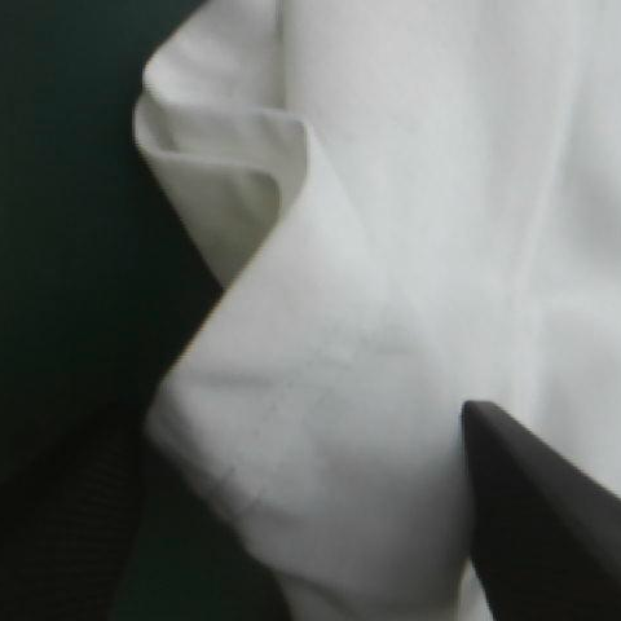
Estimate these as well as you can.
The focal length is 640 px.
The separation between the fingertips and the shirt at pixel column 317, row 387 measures 1 in.
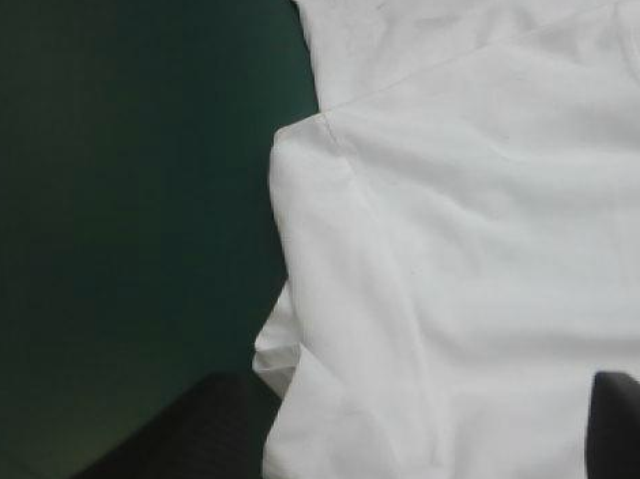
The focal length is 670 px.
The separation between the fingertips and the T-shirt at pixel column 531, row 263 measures 8 in.
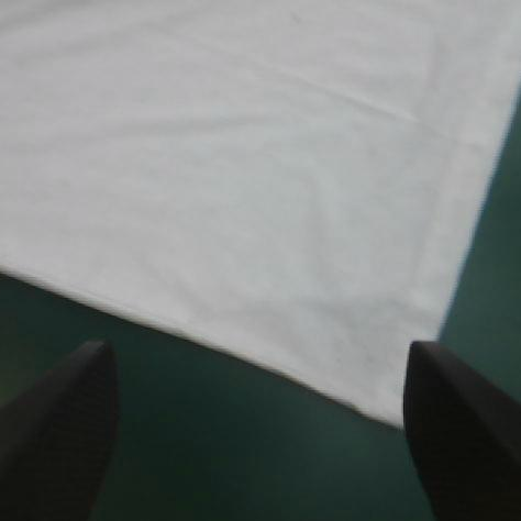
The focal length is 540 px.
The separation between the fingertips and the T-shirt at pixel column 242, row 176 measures 7 in.
